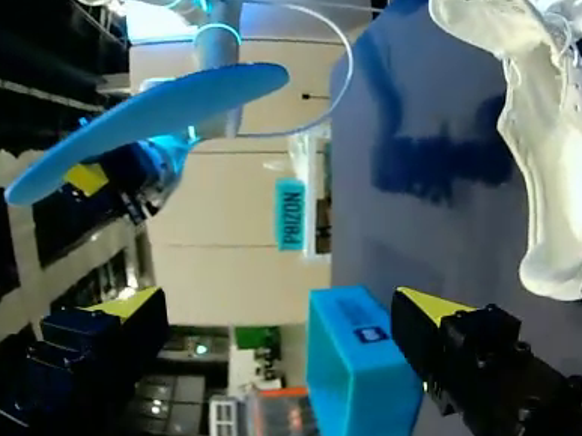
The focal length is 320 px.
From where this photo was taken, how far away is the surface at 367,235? 75.3cm.
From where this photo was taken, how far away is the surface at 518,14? 13.1cm.
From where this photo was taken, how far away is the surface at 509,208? 29.9cm.
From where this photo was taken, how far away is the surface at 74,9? 367.2cm.
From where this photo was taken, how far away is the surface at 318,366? 83.0cm.
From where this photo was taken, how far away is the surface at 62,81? 398.8cm.
